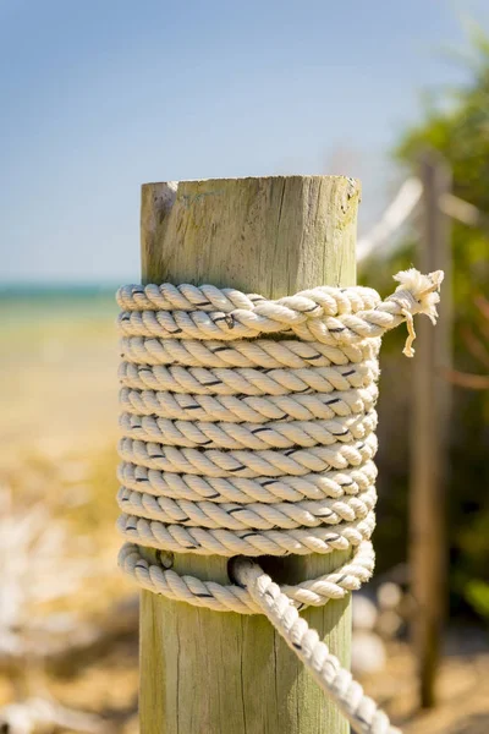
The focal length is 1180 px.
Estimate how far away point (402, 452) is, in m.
2.93
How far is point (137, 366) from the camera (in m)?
0.86
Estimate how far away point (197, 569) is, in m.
0.83
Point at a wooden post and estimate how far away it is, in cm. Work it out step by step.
Pixel: (429, 434)
Endpoints: (424, 704), (434, 155)
Apparent size = sqrt((434 - 424)^2 + (704 - 155)^2) = 549 px
True size: about 100.1 cm
Distance = focal length * true size / apparent size = 1180 * 100.1 / 549 = 215.2 cm
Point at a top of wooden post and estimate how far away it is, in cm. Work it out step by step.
Pixel: (251, 233)
Endpoints: (143, 233), (353, 230)
Apparent size = sqrt((353 - 143)^2 + (233 - 230)^2) = 210 px
True size: about 14.8 cm
Distance = focal length * true size / apparent size = 1180 * 14.8 / 210 = 83.2 cm
